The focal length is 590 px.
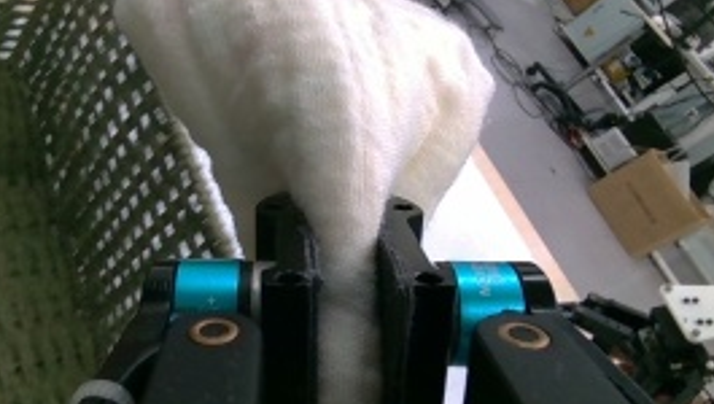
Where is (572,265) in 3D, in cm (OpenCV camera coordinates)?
(87.1, 26.2, 253.5)

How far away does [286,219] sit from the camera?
0.301ft

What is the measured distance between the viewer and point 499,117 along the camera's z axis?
2.959 m

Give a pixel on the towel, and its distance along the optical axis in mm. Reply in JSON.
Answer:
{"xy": [313, 79], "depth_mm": 98}

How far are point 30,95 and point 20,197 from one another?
7.1 cm

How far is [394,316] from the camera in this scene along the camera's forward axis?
3.28 inches

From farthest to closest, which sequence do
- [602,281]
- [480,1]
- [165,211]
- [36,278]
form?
[480,1], [602,281], [36,278], [165,211]

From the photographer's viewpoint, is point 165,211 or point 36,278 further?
point 36,278

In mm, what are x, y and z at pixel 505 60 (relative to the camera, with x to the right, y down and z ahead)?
(836, -814, 3529)

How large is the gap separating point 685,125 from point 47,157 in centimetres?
374.6

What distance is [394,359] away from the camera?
8.1 centimetres

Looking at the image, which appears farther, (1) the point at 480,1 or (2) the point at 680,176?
(1) the point at 480,1

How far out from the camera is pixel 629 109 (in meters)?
3.786

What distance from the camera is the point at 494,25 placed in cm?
379.2

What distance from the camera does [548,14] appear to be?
16.076 ft

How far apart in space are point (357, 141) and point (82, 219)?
23.2 centimetres

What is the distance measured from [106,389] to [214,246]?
0.158m

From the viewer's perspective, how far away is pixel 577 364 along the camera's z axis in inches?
2.70
